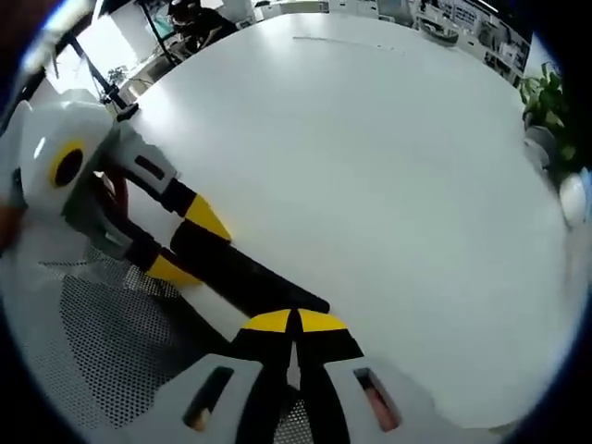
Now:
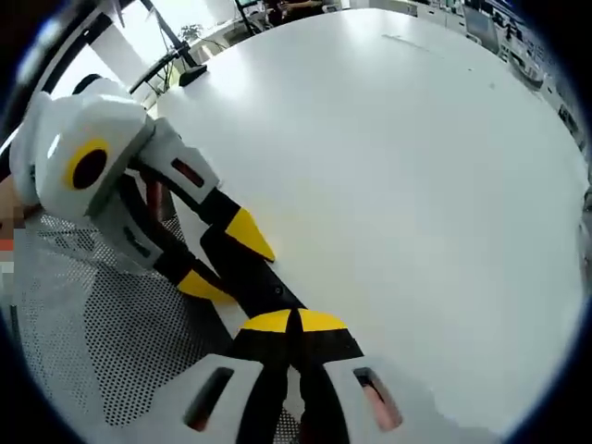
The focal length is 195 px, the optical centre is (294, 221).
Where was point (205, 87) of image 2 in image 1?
[141, 121]
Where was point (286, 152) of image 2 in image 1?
[225, 154]
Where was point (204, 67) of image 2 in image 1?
[136, 105]
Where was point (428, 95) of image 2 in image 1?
[342, 76]
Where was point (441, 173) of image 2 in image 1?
[366, 132]
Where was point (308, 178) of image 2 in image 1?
[249, 169]
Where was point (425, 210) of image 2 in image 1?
[359, 164]
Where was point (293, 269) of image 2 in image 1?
[258, 247]
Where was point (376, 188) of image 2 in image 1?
[311, 159]
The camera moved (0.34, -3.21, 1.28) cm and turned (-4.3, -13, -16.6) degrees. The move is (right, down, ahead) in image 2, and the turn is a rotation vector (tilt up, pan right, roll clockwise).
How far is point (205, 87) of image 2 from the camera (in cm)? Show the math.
Same point in image 1: (141, 121)
Lens distortion: too large to triangulate
Depth ~ 34.5 cm
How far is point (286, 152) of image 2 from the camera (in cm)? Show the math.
Same point in image 1: (225, 154)
Lens distortion: too large to triangulate
Depth ~ 19.4 cm
